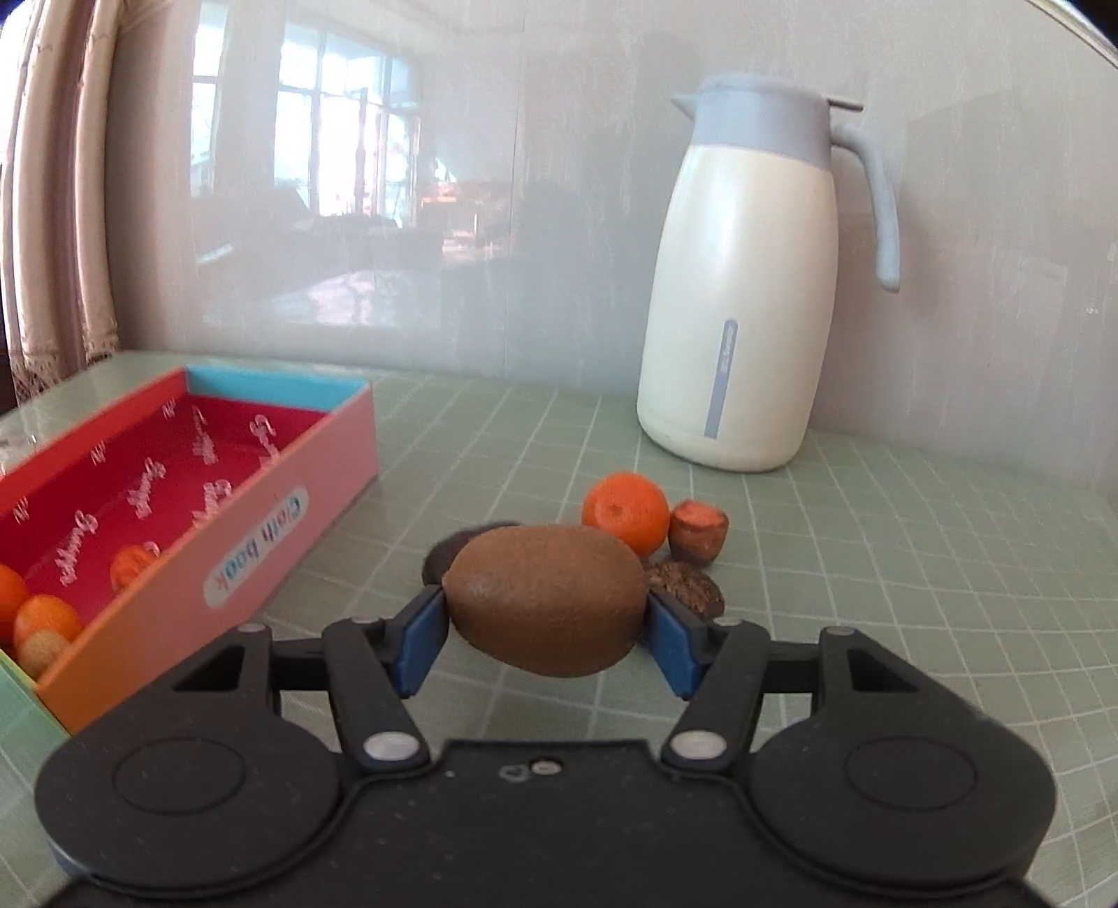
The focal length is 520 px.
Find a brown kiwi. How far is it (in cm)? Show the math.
Position in the image: (549, 601)
Endpoints: (444, 596), (647, 604)
Span in pixels = sqrt((647 - 444)^2 + (604 - 596)^2) = 203 px
Real span: about 4.7 cm
Depth = focal length * real span / span in pixels = 520 * 4.7 / 203 = 12.0 cm
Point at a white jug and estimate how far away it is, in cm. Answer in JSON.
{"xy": [741, 280], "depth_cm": 27.3}
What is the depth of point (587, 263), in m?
0.412
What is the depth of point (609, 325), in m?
0.432
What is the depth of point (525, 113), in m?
0.360
